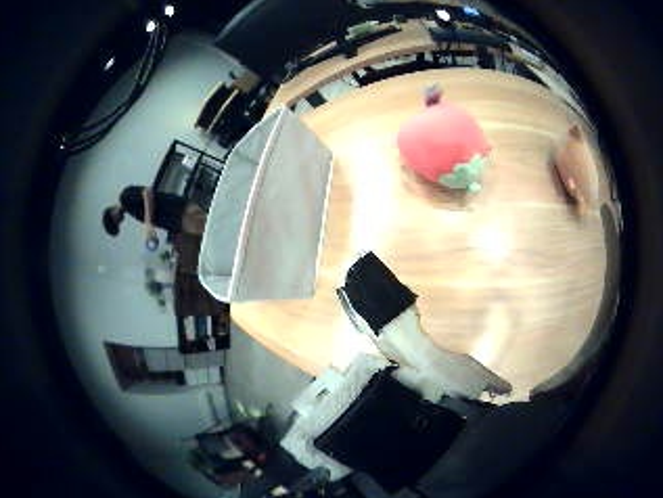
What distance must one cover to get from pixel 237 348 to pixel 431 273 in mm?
2613

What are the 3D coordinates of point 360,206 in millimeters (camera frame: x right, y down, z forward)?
(52, -77, 274)

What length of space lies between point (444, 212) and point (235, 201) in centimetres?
44.7

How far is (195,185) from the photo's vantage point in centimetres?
175.9

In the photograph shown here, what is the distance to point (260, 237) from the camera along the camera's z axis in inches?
7.67

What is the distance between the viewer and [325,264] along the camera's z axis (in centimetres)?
29.7

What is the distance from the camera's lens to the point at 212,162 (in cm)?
198.4

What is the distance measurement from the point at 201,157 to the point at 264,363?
277.1 cm

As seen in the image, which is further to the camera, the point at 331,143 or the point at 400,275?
the point at 331,143

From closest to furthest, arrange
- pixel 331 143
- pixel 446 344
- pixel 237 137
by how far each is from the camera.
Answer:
pixel 446 344, pixel 331 143, pixel 237 137

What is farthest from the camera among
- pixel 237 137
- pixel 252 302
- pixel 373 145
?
pixel 237 137

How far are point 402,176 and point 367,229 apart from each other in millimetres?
109

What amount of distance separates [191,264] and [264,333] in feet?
6.27

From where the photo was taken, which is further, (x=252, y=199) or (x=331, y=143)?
(x=331, y=143)

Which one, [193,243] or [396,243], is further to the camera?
[193,243]

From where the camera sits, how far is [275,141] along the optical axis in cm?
19.9

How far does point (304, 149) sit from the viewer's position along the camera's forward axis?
0.25 m

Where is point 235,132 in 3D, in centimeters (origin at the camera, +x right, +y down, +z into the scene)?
(-158.2, -190.3, 193.7)

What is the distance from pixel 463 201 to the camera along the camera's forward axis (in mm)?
179

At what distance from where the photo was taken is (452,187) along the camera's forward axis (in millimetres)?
168

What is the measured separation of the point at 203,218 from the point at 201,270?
133.2 centimetres

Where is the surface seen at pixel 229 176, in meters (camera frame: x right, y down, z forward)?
(-0.262, -0.183, 0.335)

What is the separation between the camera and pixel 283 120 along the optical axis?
20.5 cm
